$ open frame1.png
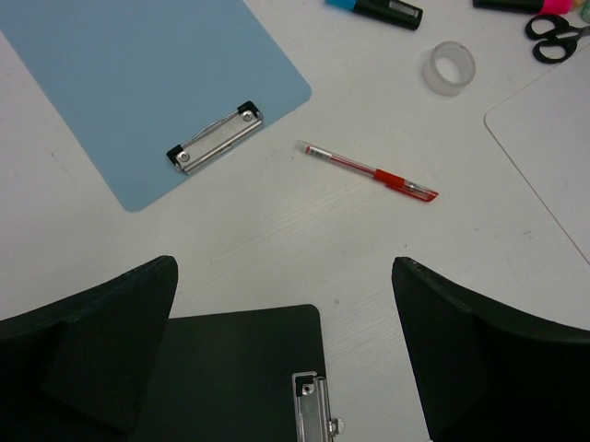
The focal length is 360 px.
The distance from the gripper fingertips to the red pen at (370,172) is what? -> 22.7 cm.
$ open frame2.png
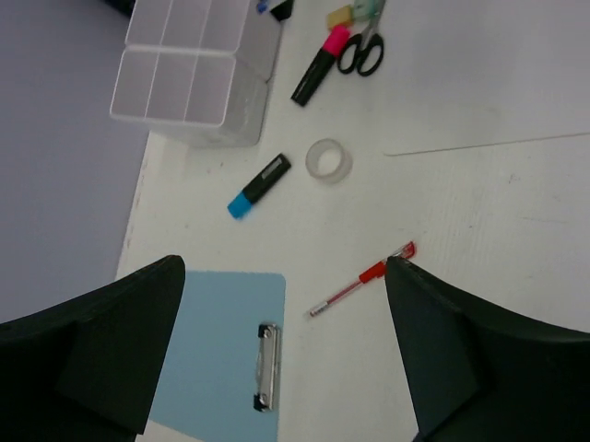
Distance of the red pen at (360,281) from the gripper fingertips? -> 24.2 cm.
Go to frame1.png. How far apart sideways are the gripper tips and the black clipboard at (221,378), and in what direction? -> Left 6.0 cm.
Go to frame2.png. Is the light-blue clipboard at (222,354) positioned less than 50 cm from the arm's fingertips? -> Yes.
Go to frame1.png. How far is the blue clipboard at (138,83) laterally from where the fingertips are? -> Left 15.1 cm.
